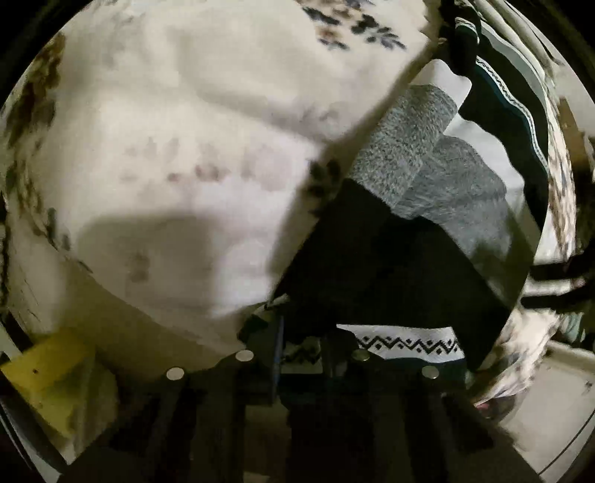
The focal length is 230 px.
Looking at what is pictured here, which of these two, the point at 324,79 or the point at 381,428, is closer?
the point at 381,428

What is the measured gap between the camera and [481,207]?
0.116 metres

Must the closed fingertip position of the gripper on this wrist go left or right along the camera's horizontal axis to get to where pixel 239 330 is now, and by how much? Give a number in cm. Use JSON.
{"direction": "left", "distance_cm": 3.7}

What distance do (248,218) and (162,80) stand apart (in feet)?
0.344

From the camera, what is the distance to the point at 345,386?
2.80 inches

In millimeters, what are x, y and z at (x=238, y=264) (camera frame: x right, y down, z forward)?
(-34, 7, 123)

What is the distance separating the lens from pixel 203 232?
116 mm

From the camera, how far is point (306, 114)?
0.106 metres

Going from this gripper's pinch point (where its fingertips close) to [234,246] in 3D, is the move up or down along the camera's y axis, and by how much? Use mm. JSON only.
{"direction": "up", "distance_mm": 38}

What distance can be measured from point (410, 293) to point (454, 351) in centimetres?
5.2

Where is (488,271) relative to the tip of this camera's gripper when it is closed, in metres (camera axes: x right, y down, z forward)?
(0.150, -0.020, 0.004)

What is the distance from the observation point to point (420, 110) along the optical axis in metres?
0.087

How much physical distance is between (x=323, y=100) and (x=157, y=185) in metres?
0.101

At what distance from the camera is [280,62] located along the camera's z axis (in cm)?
9.4

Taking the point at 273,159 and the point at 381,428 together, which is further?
the point at 273,159

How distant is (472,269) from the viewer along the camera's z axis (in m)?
0.131

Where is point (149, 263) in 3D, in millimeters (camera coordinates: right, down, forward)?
(-90, 7, 116)

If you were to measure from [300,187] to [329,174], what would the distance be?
1.8 centimetres

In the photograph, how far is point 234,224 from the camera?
11.8 cm

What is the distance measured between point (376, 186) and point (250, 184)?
0.062 metres

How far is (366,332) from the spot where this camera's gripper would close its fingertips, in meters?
0.041

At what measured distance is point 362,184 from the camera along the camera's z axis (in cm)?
10.2

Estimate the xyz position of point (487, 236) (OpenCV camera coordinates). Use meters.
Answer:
(0.140, -0.012, 0.127)

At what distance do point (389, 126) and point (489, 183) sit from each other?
8.4cm

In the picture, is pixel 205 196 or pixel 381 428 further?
pixel 205 196
